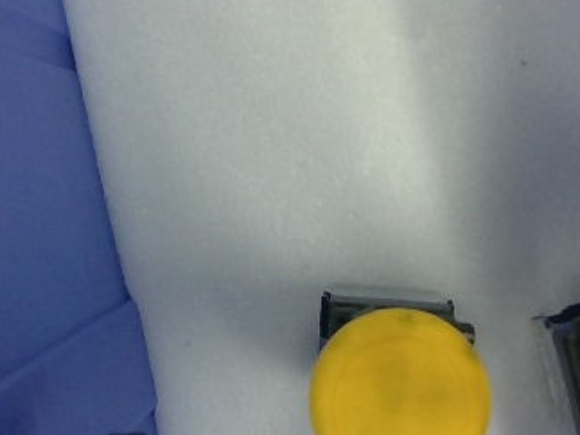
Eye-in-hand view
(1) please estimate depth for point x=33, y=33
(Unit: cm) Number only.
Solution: 23.5
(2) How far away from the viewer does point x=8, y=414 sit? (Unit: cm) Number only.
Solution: 17.3
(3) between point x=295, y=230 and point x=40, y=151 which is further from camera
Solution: point x=295, y=230
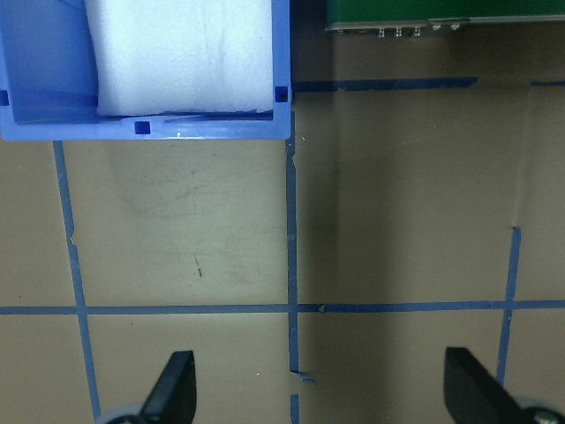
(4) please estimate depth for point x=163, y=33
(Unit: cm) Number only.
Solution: 36.7
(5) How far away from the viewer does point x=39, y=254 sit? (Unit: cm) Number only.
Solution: 44.5
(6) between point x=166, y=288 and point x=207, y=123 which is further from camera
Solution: point x=166, y=288
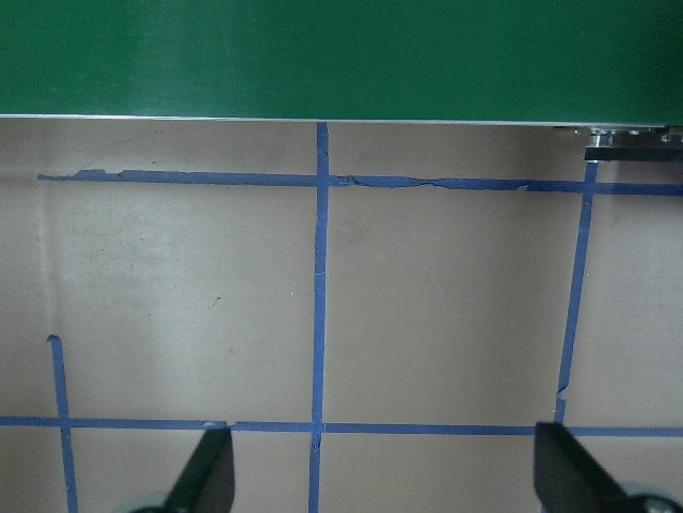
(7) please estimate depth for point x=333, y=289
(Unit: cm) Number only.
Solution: 45.1
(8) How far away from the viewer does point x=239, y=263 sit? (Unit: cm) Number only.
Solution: 44.5
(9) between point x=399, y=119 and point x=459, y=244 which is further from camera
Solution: point x=459, y=244
